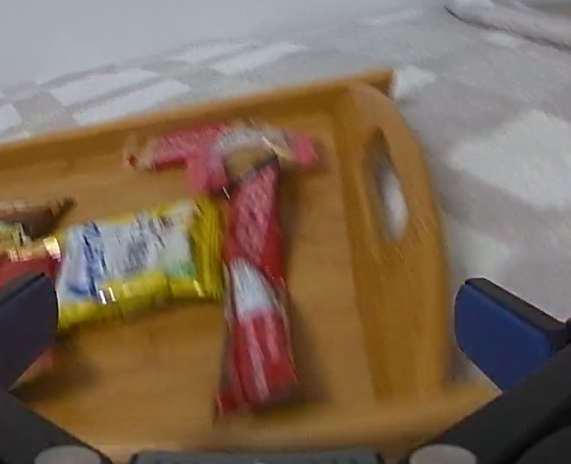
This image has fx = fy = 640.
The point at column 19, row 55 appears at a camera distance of 69.1 centimeters.
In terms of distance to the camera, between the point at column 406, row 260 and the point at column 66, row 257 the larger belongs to the point at column 66, row 257.
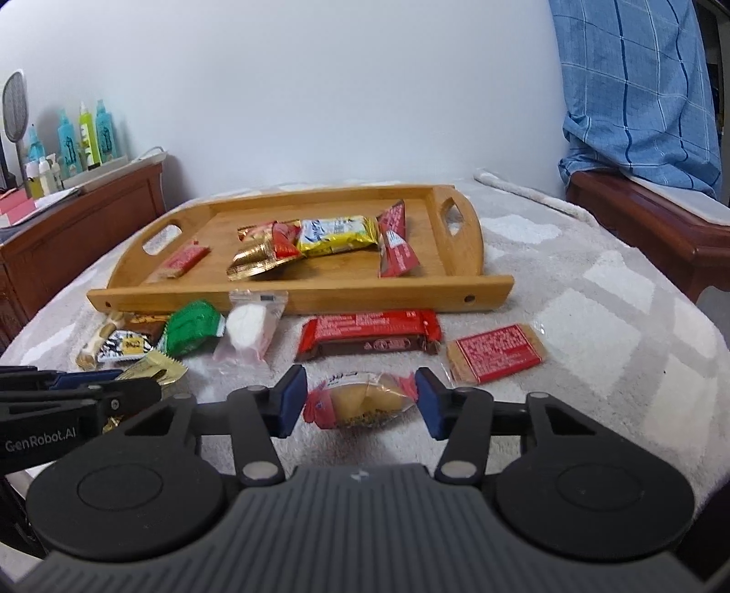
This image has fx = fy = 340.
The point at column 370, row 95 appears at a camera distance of 63.4 centimeters.
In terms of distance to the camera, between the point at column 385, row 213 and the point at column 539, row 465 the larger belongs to the point at column 385, row 213.
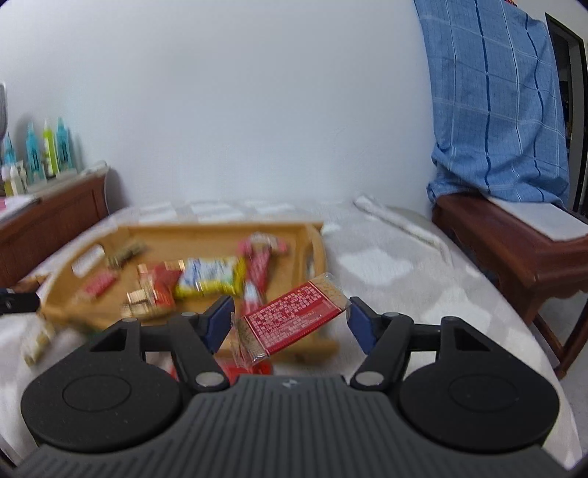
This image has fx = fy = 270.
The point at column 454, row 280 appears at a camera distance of 31.9 centimeters.
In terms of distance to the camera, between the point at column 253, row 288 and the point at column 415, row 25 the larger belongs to the point at column 415, row 25.
